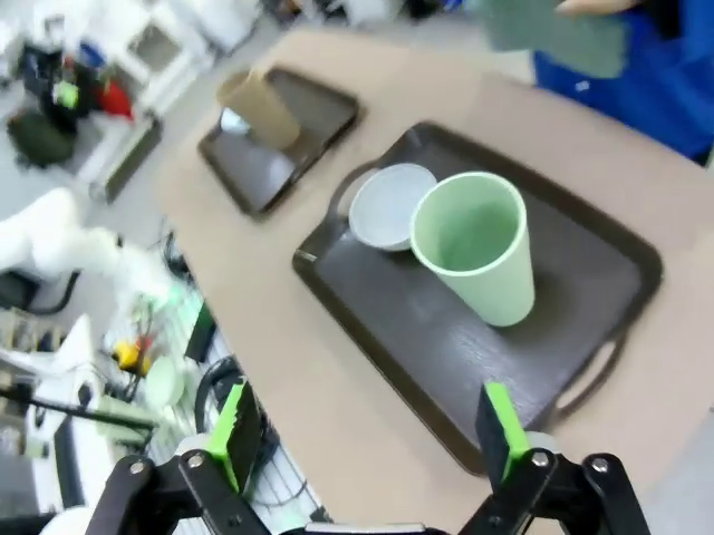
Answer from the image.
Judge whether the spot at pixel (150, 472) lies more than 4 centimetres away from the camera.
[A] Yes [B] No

A

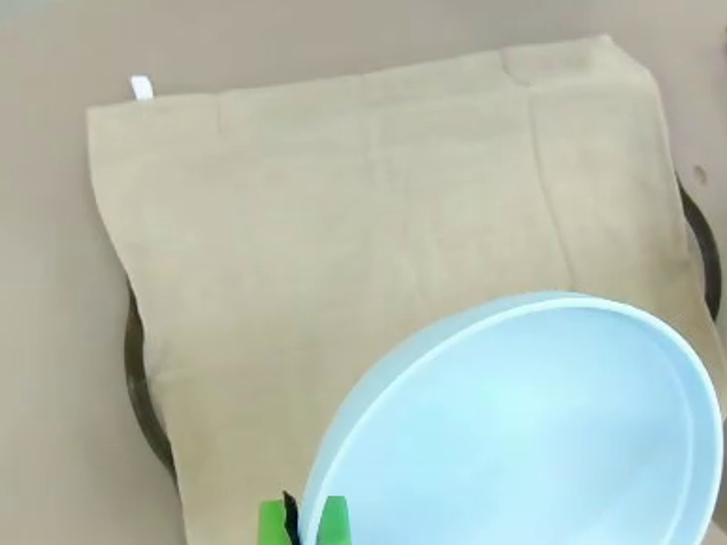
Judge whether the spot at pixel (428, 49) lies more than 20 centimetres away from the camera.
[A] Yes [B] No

A

